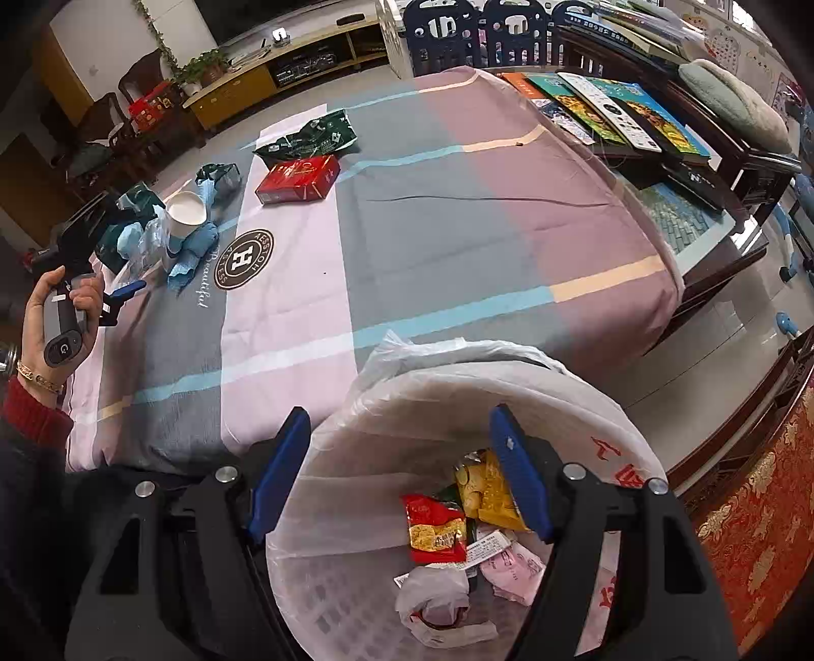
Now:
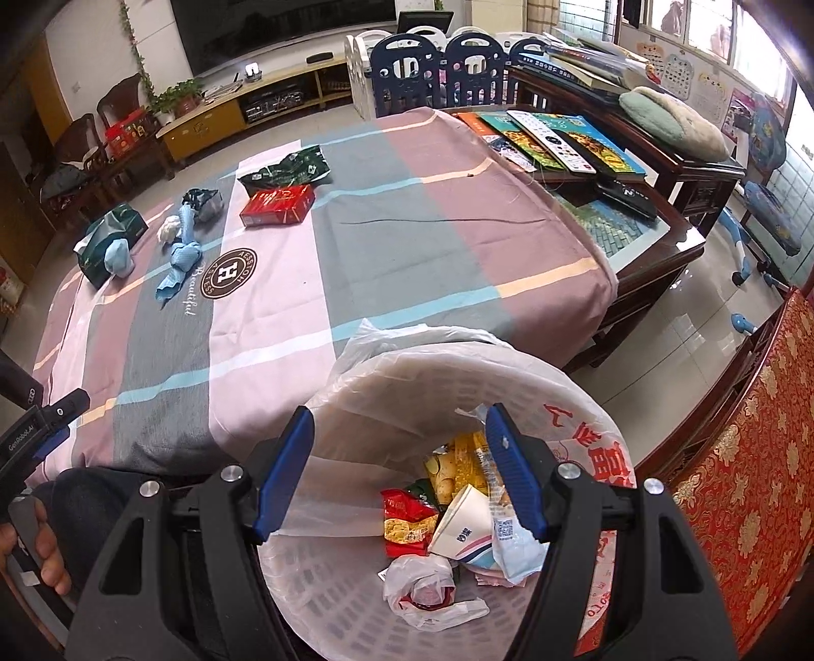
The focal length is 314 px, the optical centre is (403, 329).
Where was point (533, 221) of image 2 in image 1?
[594, 205]
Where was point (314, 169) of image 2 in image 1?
[339, 136]
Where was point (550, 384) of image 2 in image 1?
[602, 421]
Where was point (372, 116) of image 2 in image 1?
[409, 76]
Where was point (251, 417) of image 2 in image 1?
[263, 429]
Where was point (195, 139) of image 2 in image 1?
[224, 106]
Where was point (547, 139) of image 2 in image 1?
[605, 107]
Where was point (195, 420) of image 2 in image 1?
[207, 427]
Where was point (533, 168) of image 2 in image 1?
[591, 140]
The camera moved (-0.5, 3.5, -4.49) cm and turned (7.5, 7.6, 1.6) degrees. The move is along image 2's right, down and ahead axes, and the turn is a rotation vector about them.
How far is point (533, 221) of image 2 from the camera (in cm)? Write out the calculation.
In image 1: (594, 205)
Lens distortion: too large to triangulate
Estimated depth: about 32.2 cm
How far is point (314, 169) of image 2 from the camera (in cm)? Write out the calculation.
In image 1: (339, 136)
Lens distortion: too large to triangulate
Estimated depth: about 38.7 cm
